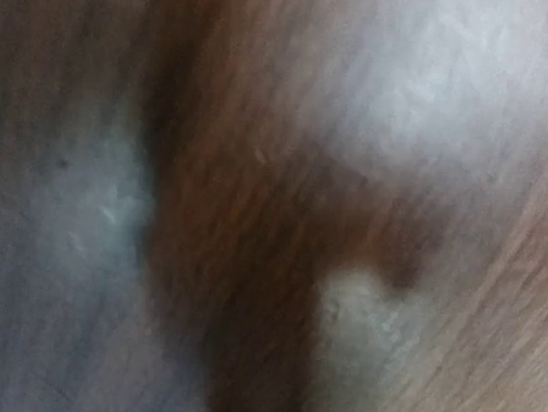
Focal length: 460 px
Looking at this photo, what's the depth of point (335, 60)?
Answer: 0.052 m.
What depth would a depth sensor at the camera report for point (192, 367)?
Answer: 0.073 m.
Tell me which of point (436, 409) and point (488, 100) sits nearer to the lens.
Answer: Point (488, 100).
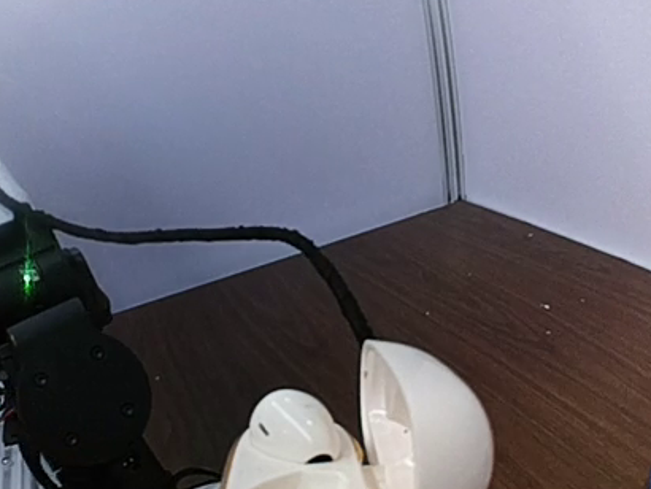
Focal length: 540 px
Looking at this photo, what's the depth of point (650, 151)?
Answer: 0.611 m.
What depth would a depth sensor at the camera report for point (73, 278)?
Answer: 0.274 m.
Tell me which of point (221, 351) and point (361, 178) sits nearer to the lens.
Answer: Point (221, 351).
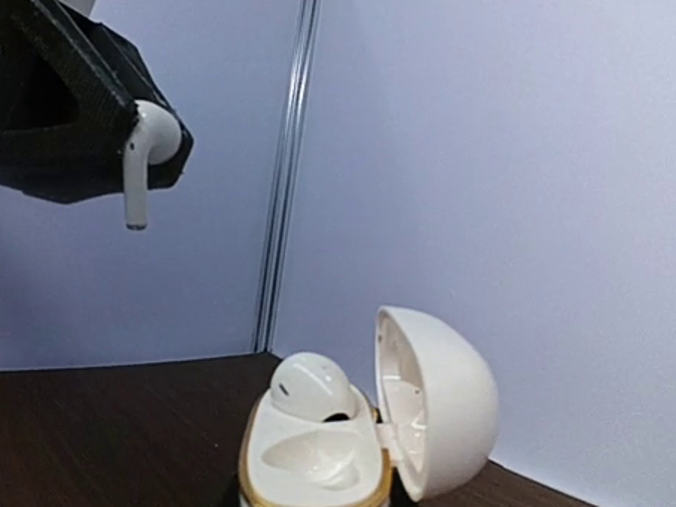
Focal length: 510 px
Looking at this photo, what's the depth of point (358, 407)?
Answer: 0.085 m.
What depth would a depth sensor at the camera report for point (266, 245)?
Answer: 1.004 m.
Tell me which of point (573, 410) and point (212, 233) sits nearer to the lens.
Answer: Point (573, 410).
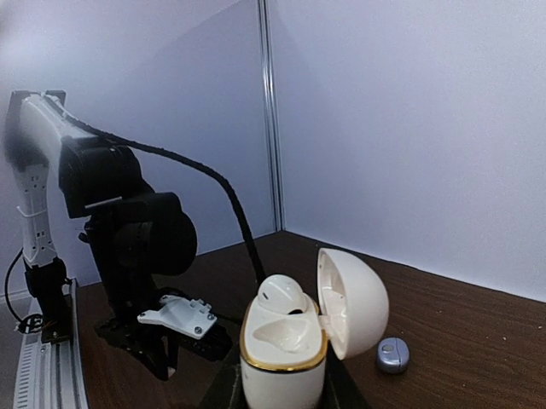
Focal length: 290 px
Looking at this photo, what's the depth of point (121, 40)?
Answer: 0.654 m.
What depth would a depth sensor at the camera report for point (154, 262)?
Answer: 0.211 m.
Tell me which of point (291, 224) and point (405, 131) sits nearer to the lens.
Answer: Point (405, 131).
